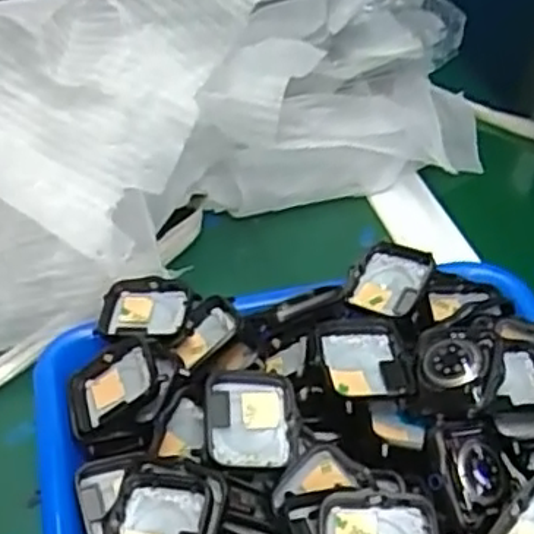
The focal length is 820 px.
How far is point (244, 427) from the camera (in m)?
0.331
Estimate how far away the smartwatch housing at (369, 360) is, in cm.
35.1
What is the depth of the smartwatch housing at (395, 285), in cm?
41.5
